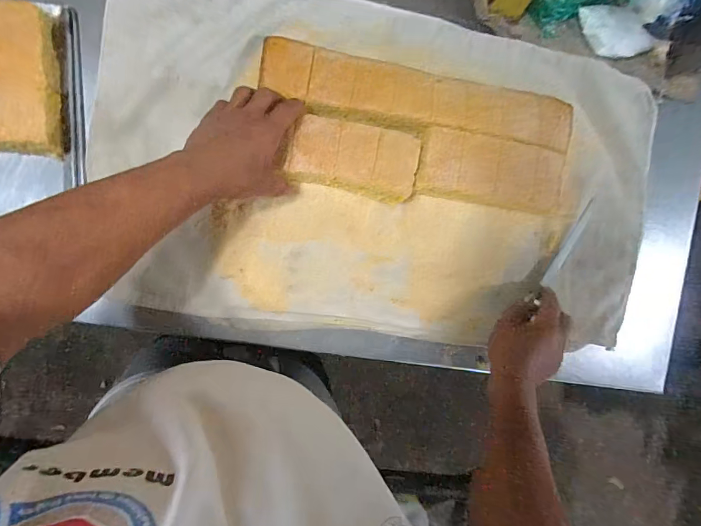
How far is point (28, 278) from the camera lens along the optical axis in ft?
0.808

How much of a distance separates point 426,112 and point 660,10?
13.56 inches

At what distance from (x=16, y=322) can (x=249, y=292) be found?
0.288m

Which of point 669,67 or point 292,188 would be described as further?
point 669,67

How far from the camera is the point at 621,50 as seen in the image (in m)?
0.595

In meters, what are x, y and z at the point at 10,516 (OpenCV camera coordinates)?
(-0.137, 0.102, 0.150)

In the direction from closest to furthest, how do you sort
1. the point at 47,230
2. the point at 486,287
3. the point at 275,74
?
1. the point at 47,230
2. the point at 275,74
3. the point at 486,287

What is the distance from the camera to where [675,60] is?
60.1 cm

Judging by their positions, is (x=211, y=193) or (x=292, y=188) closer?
(x=211, y=193)

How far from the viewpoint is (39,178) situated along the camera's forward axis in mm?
479

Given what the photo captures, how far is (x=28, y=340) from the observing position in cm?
24.3

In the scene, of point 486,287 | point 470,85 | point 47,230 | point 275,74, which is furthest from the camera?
point 486,287

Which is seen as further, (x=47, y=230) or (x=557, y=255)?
(x=557, y=255)

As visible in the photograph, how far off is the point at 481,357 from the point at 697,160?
471mm

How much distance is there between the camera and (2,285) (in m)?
0.234

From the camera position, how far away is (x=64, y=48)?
0.459 metres

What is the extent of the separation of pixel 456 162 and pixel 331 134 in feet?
0.538

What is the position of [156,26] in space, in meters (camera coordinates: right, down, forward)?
(-0.241, -0.293, 0.475)

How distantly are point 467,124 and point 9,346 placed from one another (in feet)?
1.716

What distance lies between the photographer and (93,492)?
181mm

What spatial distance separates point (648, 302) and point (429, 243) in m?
0.418

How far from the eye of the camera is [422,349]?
1.855ft

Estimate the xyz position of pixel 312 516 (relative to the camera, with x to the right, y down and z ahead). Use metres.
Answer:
(-0.024, 0.153, 0.238)
